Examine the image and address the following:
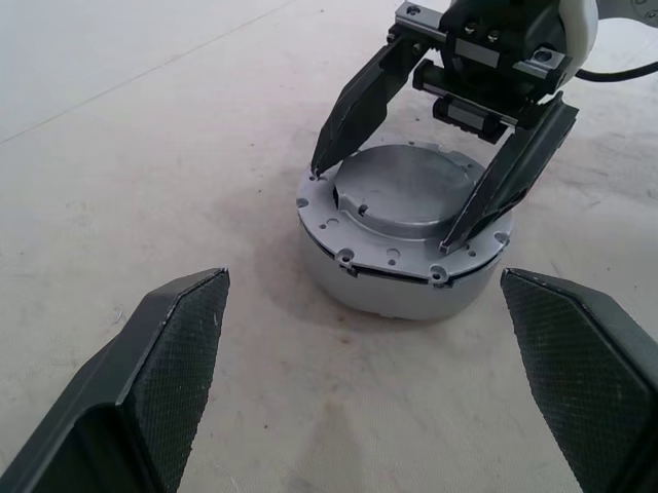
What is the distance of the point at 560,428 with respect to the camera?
7.6cm

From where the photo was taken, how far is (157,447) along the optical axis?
0.062 metres

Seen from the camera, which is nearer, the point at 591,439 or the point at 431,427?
the point at 591,439

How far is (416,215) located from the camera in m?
0.159

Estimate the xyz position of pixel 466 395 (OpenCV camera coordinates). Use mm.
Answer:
(52, 57, 153)

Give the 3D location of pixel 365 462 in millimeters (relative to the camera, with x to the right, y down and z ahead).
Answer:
(13, 74, 137)

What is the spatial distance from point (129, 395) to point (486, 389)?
137mm

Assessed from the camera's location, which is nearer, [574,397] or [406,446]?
[574,397]

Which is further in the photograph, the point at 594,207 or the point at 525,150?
the point at 594,207

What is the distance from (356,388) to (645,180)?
22.9 centimetres

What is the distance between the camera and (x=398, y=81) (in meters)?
0.192

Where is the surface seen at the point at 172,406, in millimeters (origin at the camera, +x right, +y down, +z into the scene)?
(-26, 27, 68)

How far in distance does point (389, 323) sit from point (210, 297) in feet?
0.331

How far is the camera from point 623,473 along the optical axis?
0.199 ft

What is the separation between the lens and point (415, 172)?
179 mm

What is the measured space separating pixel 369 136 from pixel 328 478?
0.474ft

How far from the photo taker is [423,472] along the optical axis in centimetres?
13.5

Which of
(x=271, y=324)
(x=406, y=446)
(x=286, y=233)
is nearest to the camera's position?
(x=406, y=446)

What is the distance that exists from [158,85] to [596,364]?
12.76 inches

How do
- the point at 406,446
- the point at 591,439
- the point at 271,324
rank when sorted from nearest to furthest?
the point at 591,439 < the point at 406,446 < the point at 271,324

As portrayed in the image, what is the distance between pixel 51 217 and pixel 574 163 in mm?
307

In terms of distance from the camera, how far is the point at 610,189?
241 mm

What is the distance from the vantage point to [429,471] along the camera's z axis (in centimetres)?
13.5
